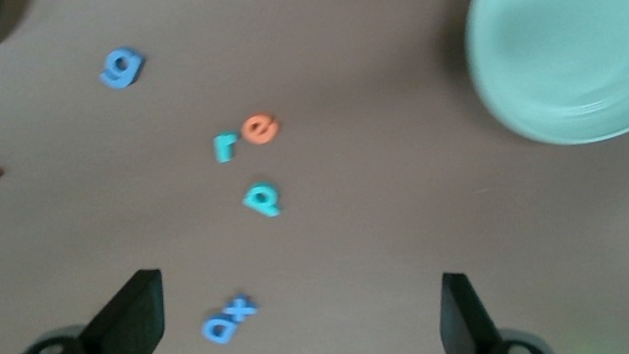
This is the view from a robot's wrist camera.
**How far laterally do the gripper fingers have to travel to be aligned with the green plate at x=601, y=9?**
Right by 22.0 centimetres.

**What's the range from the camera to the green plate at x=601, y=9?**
~37.4 centimetres.

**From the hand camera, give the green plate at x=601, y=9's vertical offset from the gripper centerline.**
Up by 11.3 centimetres.

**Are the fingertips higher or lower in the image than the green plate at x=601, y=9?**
Lower.

